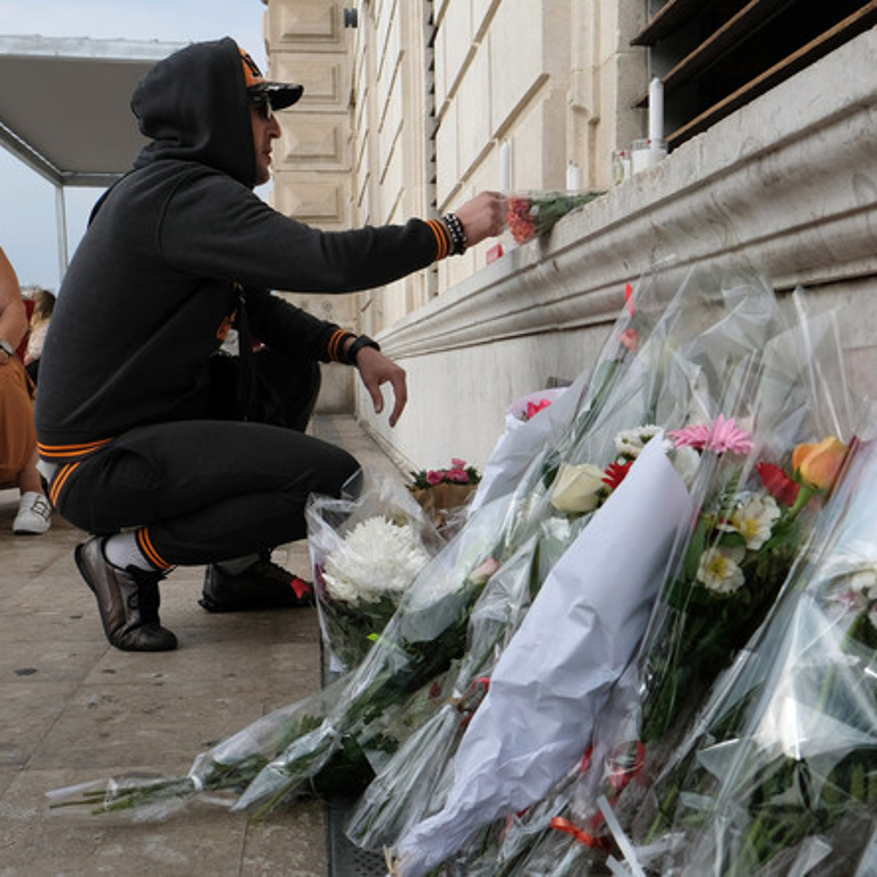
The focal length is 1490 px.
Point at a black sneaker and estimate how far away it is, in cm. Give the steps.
Pixel: (125, 601)
Endpoints: (81, 544), (160, 650)
Span in the image = sqrt((160 - 81)^2 + (650 - 544)^2) = 132 px
Actual span: about 19.9 cm
Distance from the camera = focal length * actual span / span in the image = 1490 * 19.9 / 132 = 224.6 cm
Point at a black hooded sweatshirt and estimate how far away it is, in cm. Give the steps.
Pixel: (190, 265)
Endpoints: (48, 459), (245, 83)
Span in the image = sqrt((245 - 48)^2 + (459 - 83)^2) = 424 px
Actual span: about 62.5 cm
Distance from the camera = focal length * actual span / span in the image = 1490 * 62.5 / 424 = 219.6 cm
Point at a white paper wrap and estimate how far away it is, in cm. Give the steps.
Pixel: (524, 441)
Endpoints: (471, 512), (581, 378)
Span in the image = sqrt((581 - 471)^2 + (512 - 378)^2) = 173 px
Actual span: about 17.8 cm
Distance from the camera = focal length * actual span / span in the image = 1490 * 17.8 / 173 = 153.3 cm
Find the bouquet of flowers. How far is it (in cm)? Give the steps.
Pixel: (524, 528)
Endpoints: (271, 804), (733, 283)
Span in the image = sqrt((733 - 271)^2 + (804 - 283)^2) = 696 px
Actual span: about 65.0 cm
Distance from the camera = focal length * actual span / span in the image = 1490 * 65.0 / 696 = 139.2 cm
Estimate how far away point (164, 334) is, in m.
2.215
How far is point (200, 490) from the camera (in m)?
2.209
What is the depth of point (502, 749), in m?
1.229
